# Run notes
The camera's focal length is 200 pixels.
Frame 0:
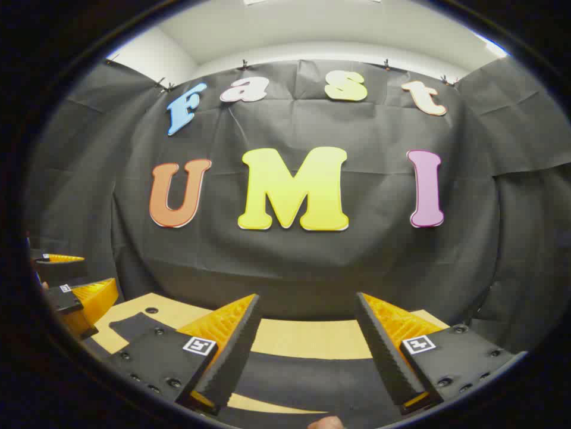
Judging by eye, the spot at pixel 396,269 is 0.618 m from the camera.
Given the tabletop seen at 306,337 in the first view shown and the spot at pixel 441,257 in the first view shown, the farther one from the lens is the spot at pixel 441,257 in the first view shown.
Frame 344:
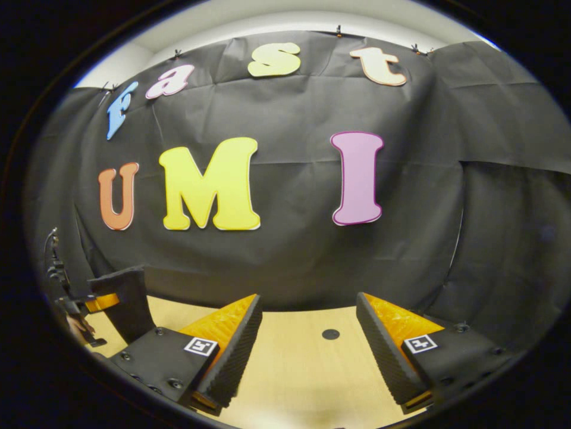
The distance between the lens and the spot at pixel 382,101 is 0.699 m.
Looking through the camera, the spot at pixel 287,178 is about 0.784 m away.
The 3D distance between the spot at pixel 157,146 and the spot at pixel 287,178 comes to 0.683 m.
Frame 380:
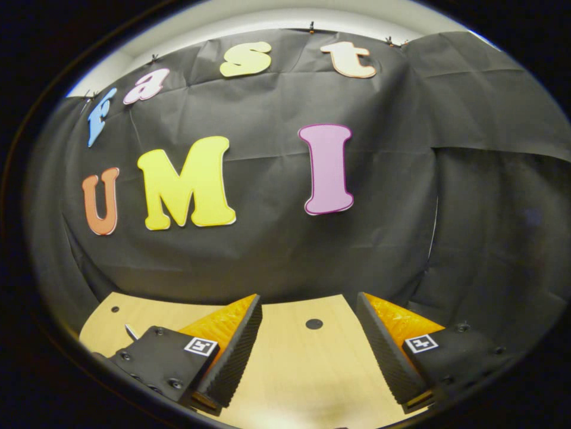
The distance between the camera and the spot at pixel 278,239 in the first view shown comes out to 0.680 m.
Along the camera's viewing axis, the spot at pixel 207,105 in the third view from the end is 0.774 m out.
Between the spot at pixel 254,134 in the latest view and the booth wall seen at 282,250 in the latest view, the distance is 0.611 m.
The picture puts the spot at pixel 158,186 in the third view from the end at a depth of 0.697 m.
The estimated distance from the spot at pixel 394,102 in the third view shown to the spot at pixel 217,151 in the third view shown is 0.989 m.
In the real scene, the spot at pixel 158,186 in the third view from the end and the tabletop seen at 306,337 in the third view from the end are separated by 0.869 m, point to point.
